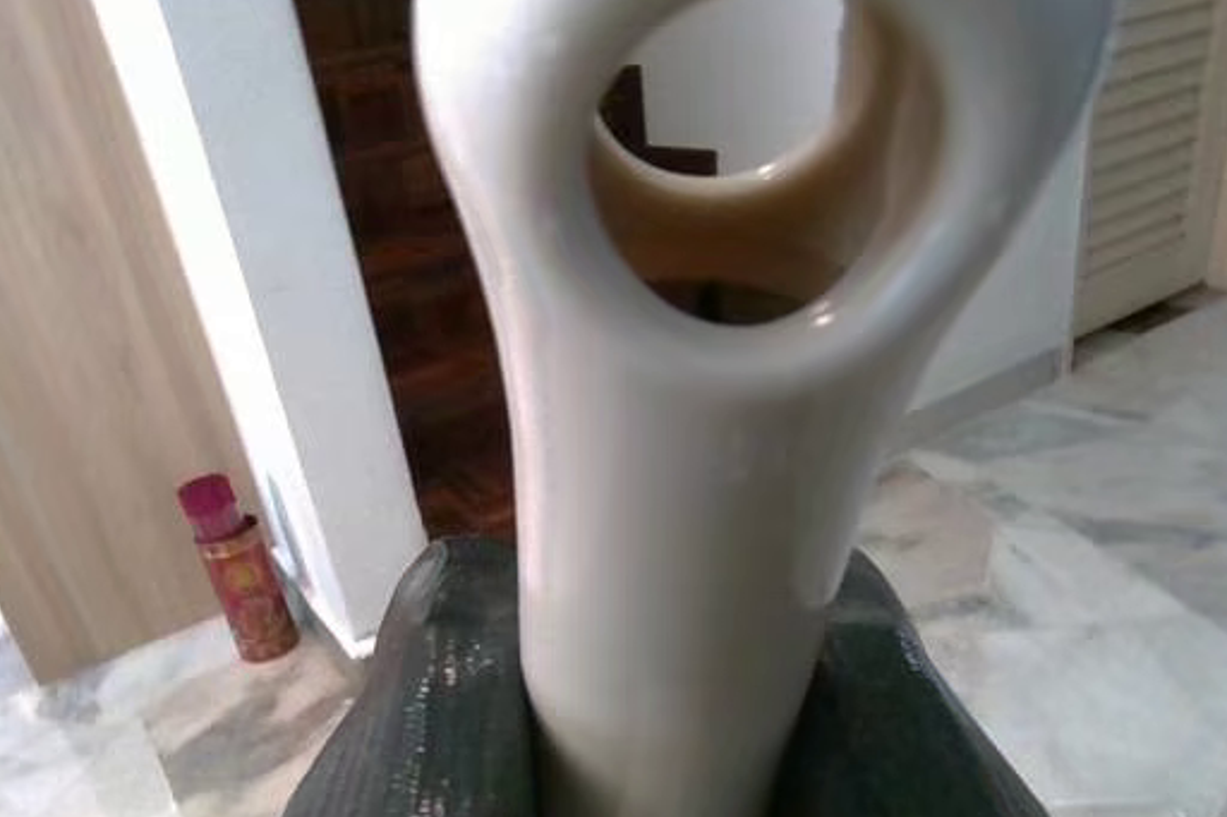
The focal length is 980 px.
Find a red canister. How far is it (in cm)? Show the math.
Location: (240, 566)
Opposite edges: (208, 578), (268, 554)
Size in pixels = sqrt((268 - 208)**2 + (578 - 554)**2) = 65 px
True size ~ 9.6 cm
Distance from the camera = focal length * true size / size in pixels = 980 * 9.6 / 65 = 144.7 cm
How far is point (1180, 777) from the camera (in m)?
1.049
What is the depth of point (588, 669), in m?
0.063
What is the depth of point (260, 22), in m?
1.030
